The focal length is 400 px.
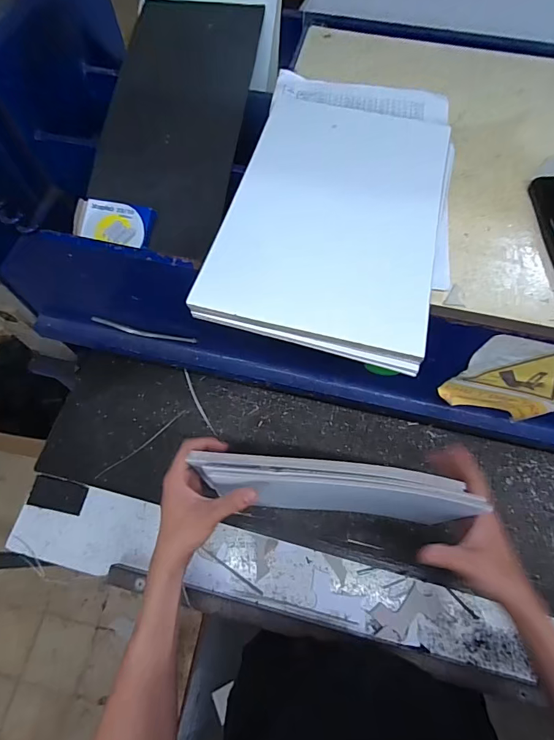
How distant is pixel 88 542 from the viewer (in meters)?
0.621

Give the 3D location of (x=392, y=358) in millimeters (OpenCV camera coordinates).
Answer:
(95, -9, 333)

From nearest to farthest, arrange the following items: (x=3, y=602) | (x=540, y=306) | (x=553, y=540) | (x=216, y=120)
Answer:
(x=540, y=306) < (x=216, y=120) < (x=553, y=540) < (x=3, y=602)

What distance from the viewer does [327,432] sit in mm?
652

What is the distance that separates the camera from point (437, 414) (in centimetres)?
52.7

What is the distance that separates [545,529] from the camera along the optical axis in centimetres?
58.7

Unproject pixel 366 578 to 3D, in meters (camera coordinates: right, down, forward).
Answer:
(0.130, 0.304, 0.588)

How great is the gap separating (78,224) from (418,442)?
56.1 cm

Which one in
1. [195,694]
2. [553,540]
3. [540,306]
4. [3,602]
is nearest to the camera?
[540,306]

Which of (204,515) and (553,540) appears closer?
(204,515)

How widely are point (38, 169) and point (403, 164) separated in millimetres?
451

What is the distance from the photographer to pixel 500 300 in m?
0.377

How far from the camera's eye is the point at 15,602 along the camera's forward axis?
4.665ft

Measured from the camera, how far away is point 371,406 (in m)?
0.545

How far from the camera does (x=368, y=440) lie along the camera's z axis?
0.645 meters

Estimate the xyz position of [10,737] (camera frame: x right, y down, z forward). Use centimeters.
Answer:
(-84.7, 116.4, 128.0)

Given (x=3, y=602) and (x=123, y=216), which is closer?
(x=123, y=216)

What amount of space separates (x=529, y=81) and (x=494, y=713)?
2.589ft

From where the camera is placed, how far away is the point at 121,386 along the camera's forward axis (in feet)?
2.284

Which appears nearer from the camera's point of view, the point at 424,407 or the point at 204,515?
the point at 204,515

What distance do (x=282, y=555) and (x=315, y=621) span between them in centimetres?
9.6

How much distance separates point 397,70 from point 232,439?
1.848ft

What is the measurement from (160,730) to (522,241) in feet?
1.904
